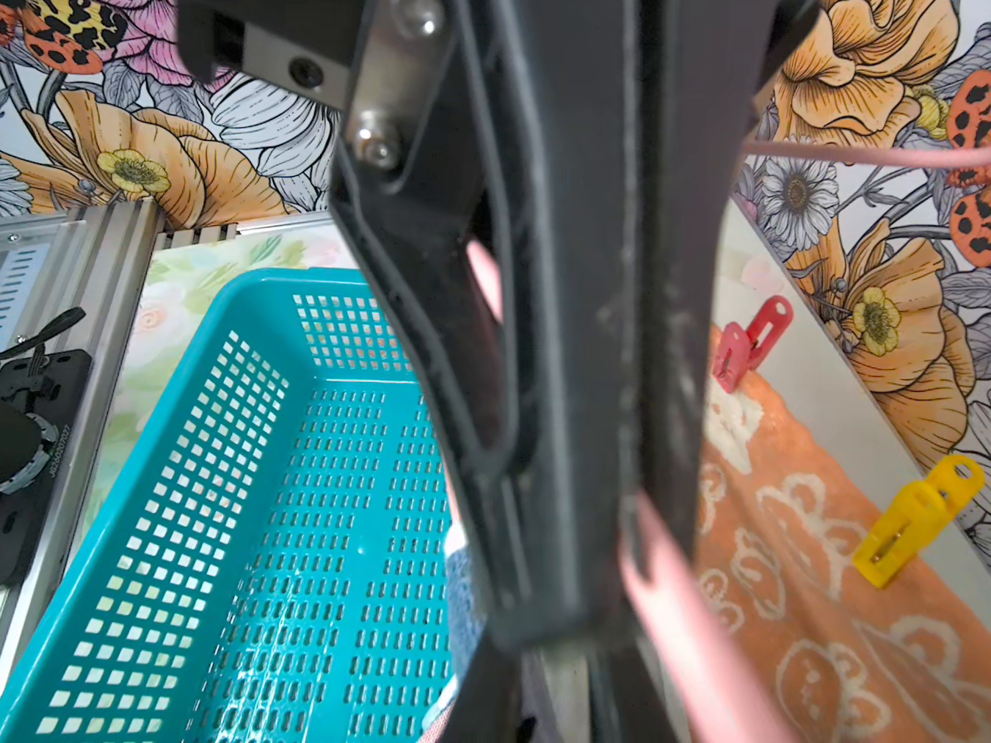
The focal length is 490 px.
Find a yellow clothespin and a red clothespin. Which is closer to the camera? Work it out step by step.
Yellow clothespin: at (926, 506), depth ≈ 15.5 cm
Red clothespin: at (740, 353), depth ≈ 21.1 cm
Comparison: 15.5 < 21.1
Closer: yellow clothespin
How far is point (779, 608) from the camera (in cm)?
26.7
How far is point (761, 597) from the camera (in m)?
0.277
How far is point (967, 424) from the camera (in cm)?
41.9
